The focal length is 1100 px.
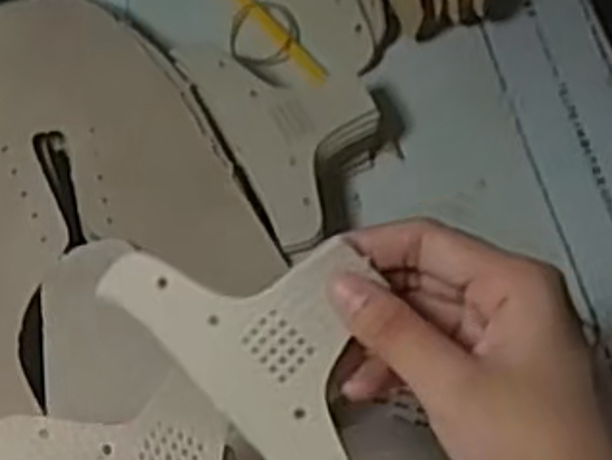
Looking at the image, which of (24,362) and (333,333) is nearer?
(333,333)

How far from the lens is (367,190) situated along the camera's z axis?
1.981 ft

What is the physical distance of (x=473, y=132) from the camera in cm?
62.2

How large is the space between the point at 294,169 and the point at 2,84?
0.154m

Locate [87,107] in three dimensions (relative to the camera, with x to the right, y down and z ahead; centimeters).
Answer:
(-11.0, -6.2, 55.7)

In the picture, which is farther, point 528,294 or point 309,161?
point 309,161

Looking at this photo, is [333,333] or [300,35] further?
[300,35]

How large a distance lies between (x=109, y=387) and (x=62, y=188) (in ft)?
0.360

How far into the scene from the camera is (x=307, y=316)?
1.216 ft

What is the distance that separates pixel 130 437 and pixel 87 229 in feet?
0.481

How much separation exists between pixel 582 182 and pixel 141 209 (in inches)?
9.45

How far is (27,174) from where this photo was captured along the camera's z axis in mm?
536

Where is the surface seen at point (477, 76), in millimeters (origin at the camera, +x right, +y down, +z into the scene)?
(96, -86, 640)

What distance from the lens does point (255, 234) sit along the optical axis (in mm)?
526

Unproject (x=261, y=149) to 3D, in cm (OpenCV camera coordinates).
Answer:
(-2.3, -4.0, 55.9)

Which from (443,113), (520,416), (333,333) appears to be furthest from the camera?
(443,113)

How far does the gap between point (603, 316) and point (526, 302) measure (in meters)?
0.237

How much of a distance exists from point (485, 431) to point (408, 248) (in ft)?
0.219

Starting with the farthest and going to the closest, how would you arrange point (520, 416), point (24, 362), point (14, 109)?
point (14, 109), point (24, 362), point (520, 416)

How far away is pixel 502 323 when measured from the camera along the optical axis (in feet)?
1.152

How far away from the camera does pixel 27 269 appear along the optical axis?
0.509 m

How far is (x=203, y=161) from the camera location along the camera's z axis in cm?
55.0

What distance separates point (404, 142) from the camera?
0.620 m
